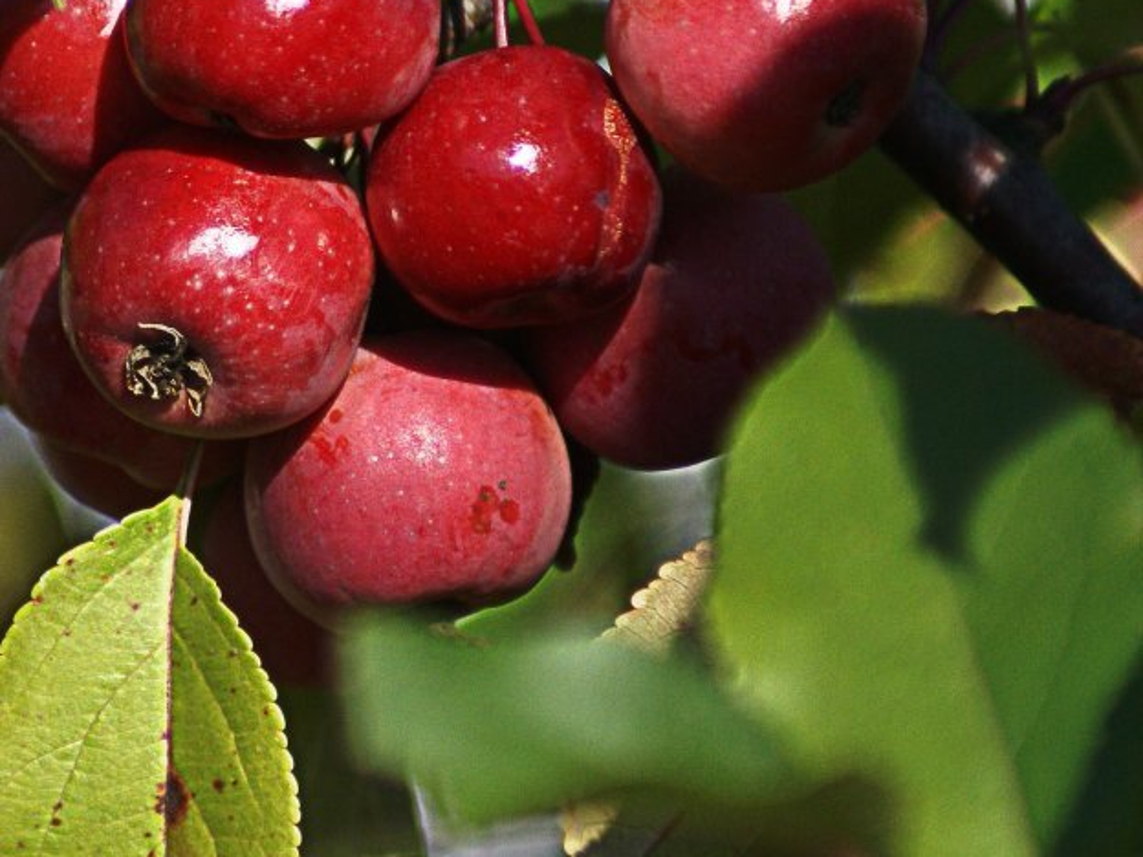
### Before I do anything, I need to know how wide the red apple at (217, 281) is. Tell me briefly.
Looks like 1.3 in.

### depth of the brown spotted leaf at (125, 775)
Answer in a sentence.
The camera is 13.8 in from the brown spotted leaf at (125, 775).

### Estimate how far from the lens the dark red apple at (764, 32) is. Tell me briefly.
Somewhere near 12.9 in.

